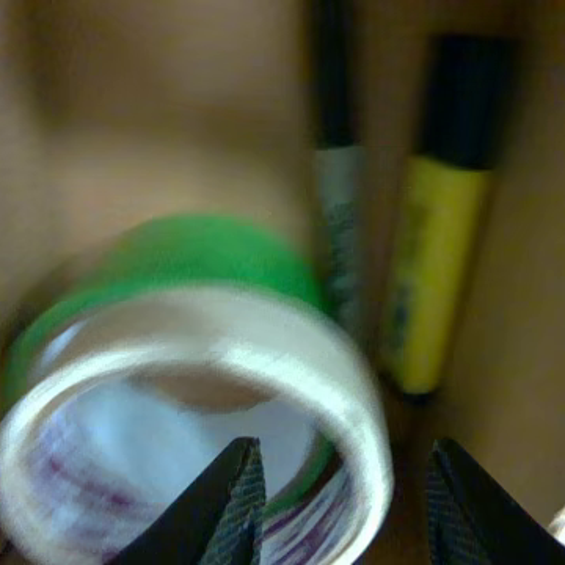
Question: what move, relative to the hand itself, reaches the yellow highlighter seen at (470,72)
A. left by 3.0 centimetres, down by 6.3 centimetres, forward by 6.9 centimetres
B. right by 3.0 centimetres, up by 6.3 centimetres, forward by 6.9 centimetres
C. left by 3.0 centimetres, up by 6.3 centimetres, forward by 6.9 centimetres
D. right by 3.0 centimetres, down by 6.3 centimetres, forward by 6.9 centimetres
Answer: B

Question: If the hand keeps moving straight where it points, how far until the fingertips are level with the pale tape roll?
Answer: 1.8 centimetres

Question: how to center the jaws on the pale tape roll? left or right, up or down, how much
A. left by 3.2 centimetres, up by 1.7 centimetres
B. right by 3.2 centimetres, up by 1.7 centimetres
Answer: A

